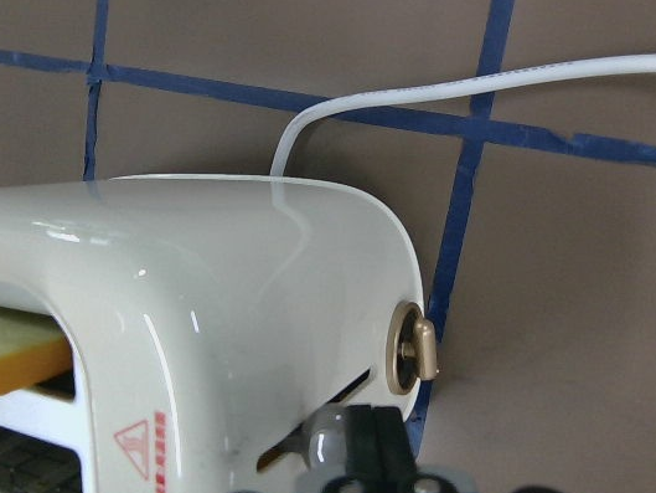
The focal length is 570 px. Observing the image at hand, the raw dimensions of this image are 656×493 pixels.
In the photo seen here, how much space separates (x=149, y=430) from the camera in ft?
0.496

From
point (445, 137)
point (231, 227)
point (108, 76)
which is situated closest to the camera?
point (231, 227)

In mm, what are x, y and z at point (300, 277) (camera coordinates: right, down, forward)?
(-9, 10, 188)

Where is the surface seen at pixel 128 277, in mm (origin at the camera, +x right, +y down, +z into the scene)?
(-53, 8, 153)

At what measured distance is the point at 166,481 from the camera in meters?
0.151

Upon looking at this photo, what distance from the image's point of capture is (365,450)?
133mm

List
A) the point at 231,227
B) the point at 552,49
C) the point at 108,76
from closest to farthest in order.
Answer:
the point at 231,227 → the point at 552,49 → the point at 108,76

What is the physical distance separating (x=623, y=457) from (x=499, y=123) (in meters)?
0.158

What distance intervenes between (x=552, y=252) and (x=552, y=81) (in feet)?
0.245

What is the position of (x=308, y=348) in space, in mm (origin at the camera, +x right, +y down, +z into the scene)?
(-6, 32, 179)

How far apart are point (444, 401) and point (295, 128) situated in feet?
0.518

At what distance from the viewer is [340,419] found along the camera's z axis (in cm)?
15.7

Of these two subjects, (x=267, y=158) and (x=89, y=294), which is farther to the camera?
(x=267, y=158)

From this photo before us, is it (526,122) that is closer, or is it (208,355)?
(208,355)

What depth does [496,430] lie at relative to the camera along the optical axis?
10.94 inches

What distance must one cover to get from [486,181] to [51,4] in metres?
0.306

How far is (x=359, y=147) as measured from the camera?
0.948 ft

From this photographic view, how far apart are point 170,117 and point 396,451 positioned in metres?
0.266

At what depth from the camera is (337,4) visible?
0.930 ft

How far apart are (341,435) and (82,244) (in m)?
0.088

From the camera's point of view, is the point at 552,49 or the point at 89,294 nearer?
the point at 89,294

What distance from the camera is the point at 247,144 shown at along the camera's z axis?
319mm

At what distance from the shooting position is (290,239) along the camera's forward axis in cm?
19.7
